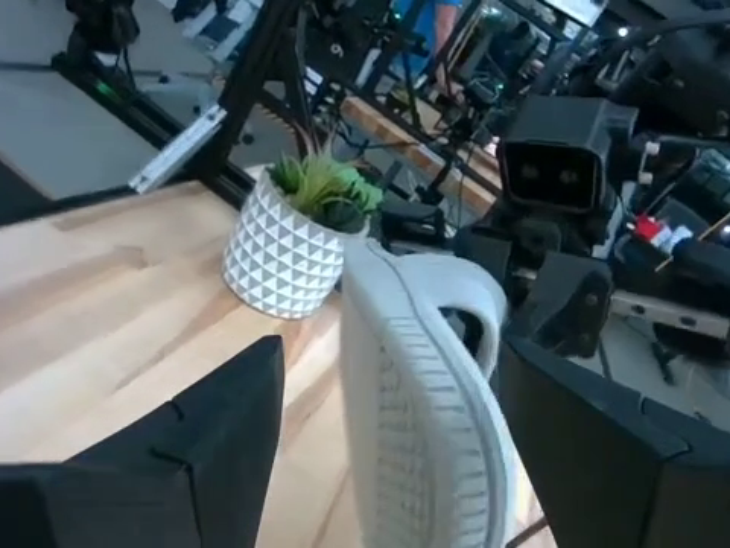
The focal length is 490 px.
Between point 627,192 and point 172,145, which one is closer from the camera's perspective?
point 627,192

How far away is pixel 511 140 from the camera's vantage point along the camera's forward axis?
22.4 cm

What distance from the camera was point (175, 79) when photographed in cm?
284.6

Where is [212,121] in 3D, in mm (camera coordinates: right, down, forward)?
(-197, -197, 635)

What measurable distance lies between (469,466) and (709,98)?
22.6cm

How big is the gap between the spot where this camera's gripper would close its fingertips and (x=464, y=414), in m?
0.019

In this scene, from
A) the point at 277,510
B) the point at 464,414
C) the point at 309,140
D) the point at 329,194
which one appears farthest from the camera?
the point at 309,140

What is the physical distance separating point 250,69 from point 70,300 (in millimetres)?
358

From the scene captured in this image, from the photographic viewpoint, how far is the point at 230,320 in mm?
508

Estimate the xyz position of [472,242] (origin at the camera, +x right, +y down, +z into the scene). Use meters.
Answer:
(0.053, -0.015, 0.246)

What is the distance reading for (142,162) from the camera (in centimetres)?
64.5

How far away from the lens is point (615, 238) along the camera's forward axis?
0.241 meters

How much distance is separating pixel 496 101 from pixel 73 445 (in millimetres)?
1512

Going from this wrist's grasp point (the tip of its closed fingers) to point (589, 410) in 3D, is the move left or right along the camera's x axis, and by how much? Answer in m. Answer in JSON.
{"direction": "right", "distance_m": 0.023}

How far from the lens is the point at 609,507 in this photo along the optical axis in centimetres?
6.9

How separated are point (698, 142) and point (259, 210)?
381 mm

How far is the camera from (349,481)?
43.2 cm

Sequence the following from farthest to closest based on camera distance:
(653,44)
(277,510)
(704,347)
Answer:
(277,510), (653,44), (704,347)

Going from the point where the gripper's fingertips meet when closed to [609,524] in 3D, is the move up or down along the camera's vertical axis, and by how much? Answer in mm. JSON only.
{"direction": "down", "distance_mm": 17}

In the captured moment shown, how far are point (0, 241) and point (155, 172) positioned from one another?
216mm

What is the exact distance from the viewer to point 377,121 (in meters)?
1.642

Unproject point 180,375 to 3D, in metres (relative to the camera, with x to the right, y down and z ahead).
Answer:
(-0.157, 0.086, 0.420)

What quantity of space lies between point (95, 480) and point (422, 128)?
1817 millimetres

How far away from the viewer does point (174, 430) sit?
0.067 metres

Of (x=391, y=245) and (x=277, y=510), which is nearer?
(x=391, y=245)

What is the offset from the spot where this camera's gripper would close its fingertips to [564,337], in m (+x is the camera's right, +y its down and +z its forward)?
(0.081, 0.011, 0.116)

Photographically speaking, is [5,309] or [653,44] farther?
[5,309]
